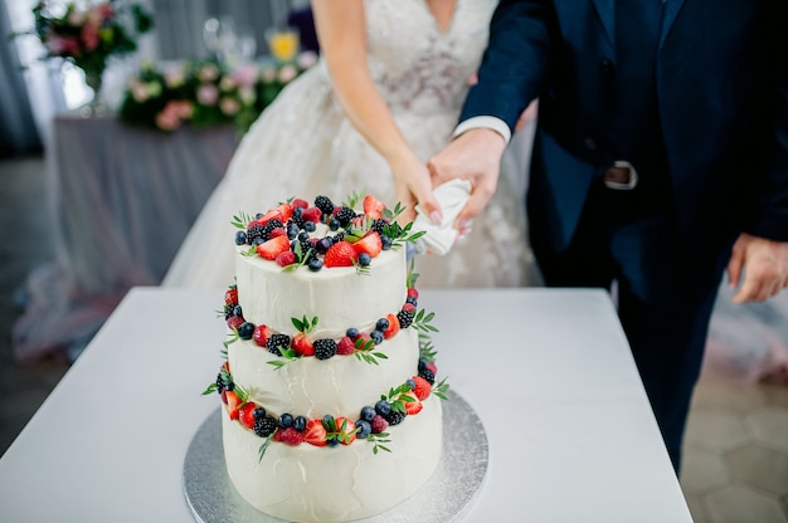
> What distance is there between the white shirt cuff at (484, 125) and the top tier of cake at (321, 293)? Measure in m.
0.52
> Which is closest to the camera between the white napkin at (451, 213) and the top tier of cake at (321, 293)?
top tier of cake
> what depth is the white shirt cuff at (484, 125) at
Measure in m.
1.63
> Find which of the surface at (140, 313) and the surface at (584, 444) lies farther from the camera.
surface at (140, 313)
> Where along the depth axis is the surface at (779, 92), counting from the camera? Measure in m.
1.55
> Less than 2 meters from the camera: is that where the surface at (763, 33) is?
yes
> Measure the surface at (584, 444) to the white napkin at (451, 213), straight line. Measure in m.
0.37
